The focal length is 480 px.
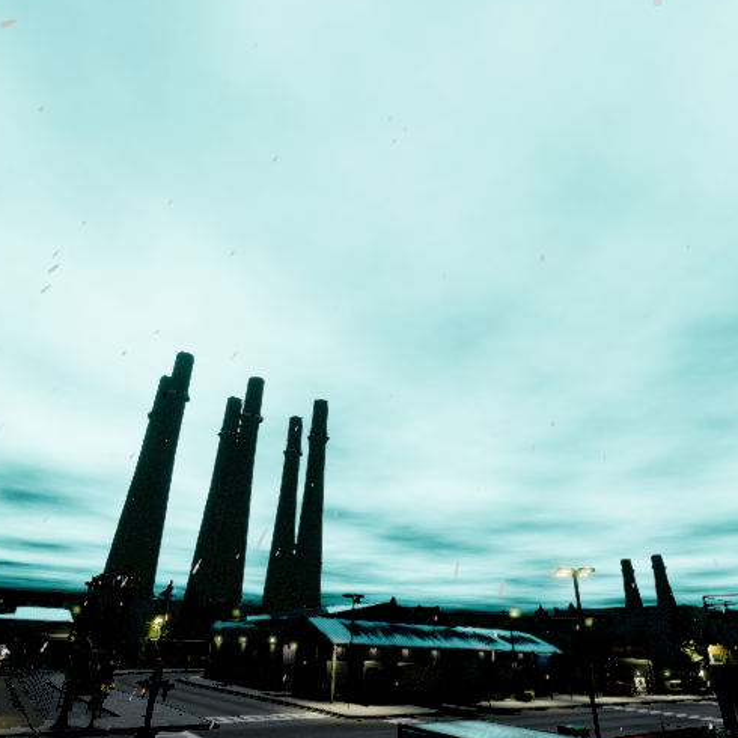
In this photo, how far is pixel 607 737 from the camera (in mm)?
33432

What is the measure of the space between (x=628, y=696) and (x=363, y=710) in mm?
48298

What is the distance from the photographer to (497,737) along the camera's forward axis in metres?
9.60

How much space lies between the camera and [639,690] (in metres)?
70.8

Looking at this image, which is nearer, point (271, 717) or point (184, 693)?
point (271, 717)

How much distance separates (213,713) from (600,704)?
45.7m

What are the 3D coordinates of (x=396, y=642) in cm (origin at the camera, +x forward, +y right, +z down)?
(5120, 312, 3123)

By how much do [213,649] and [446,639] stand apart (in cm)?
3698

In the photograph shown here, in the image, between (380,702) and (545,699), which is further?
(545,699)

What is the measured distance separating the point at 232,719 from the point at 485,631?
51.6 metres

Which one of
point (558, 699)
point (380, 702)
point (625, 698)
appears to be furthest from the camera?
point (625, 698)

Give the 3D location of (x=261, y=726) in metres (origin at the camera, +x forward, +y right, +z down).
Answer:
(32.19, -7.79, 26.12)

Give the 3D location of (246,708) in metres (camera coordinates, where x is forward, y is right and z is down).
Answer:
(40.79, -11.20, 31.32)

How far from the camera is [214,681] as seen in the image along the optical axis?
64.0 meters

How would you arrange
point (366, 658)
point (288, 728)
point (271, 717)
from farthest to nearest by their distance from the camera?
point (366, 658)
point (271, 717)
point (288, 728)

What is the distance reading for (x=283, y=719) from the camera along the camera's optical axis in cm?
3584

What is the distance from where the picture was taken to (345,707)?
42.3m

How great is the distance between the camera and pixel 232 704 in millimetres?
43435

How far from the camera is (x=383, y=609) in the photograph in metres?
57.9

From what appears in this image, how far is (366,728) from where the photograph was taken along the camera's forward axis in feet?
109

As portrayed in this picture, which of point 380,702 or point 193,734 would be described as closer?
point 193,734

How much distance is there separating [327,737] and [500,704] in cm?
2985

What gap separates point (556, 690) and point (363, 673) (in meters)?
36.5
